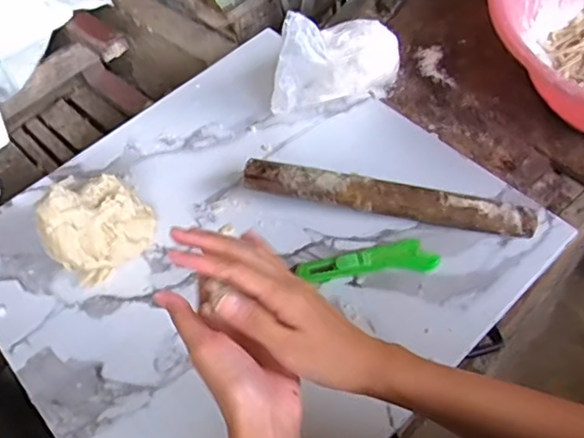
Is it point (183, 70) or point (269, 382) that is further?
point (183, 70)

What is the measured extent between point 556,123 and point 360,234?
10.99 inches

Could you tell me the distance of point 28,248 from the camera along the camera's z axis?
0.664 metres

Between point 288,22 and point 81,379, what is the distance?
41.7cm

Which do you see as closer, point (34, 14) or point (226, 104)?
point (226, 104)

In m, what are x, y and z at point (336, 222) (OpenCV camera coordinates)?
(0.048, 0.003, 0.615)

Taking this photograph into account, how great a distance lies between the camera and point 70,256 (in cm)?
59.8

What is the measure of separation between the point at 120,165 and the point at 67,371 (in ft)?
0.821

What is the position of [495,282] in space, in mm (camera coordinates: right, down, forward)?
(200, 62, 559)

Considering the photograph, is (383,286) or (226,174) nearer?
(383,286)

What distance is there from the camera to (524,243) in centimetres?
57.9

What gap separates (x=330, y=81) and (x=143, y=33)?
27.48 inches

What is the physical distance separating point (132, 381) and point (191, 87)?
15.58 inches

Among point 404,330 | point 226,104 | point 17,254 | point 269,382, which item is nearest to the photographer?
point 269,382

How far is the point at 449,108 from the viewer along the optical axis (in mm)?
700

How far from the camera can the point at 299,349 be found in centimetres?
36.0

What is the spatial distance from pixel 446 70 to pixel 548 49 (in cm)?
13.1

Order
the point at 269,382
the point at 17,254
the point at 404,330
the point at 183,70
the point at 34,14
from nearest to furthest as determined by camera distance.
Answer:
the point at 269,382 → the point at 404,330 → the point at 17,254 → the point at 34,14 → the point at 183,70

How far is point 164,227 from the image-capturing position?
650mm

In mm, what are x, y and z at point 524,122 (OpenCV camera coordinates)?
(278, -115, 673)

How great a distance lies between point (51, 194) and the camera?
593 millimetres

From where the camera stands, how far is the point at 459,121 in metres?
0.688

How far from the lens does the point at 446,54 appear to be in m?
0.770
